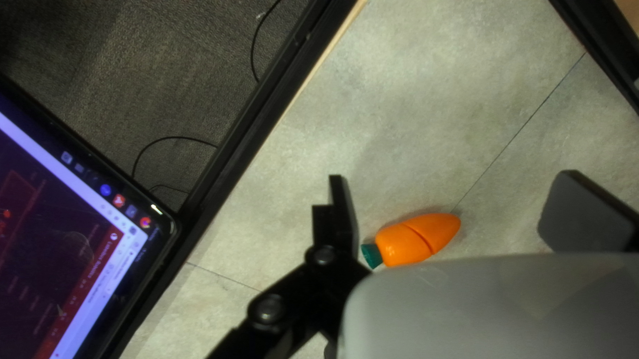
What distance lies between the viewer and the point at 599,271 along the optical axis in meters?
0.078

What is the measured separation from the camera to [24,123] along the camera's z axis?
0.768ft

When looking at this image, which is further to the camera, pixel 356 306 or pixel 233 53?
pixel 233 53

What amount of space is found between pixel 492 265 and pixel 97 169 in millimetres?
243

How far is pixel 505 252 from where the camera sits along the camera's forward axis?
13.36 inches

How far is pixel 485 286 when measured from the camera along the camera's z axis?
0.076 meters

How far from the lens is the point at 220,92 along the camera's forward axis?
1000mm

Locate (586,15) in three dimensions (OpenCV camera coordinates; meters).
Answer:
(0.185, -0.115, 0.246)

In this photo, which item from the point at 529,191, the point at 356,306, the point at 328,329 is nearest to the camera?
the point at 356,306

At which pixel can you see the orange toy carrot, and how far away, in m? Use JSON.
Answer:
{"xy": [415, 240], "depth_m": 0.270}

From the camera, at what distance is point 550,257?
0.272 ft

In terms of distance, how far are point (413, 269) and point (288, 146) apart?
17.7cm

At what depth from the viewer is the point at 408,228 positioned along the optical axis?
27.6 centimetres

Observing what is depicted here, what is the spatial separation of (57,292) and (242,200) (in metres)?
0.146

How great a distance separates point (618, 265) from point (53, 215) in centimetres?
29.6

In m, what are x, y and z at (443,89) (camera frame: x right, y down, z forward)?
(0.090, -0.066, 0.255)

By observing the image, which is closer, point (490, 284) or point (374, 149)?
point (490, 284)

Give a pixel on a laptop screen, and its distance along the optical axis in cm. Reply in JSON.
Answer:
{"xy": [60, 233], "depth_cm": 24.5}

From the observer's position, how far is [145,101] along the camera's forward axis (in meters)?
0.972
